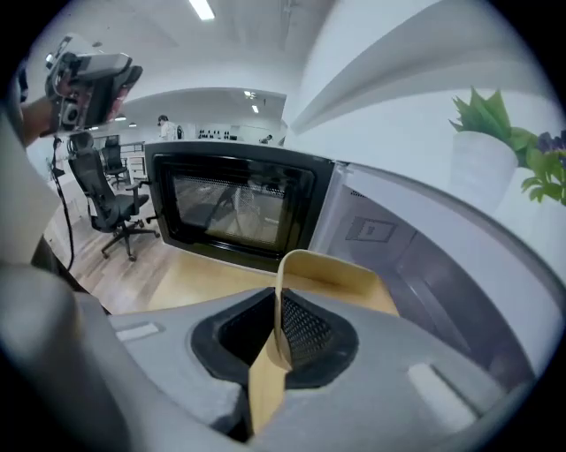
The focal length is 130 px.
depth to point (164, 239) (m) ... 0.27
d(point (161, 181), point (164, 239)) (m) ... 0.15
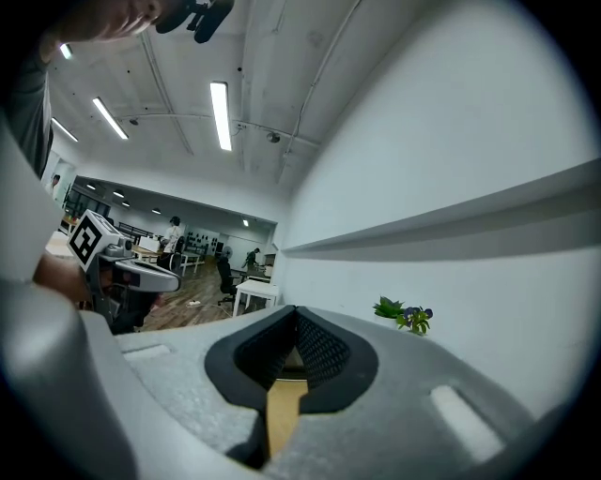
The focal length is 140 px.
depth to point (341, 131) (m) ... 1.29
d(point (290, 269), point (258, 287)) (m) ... 0.64
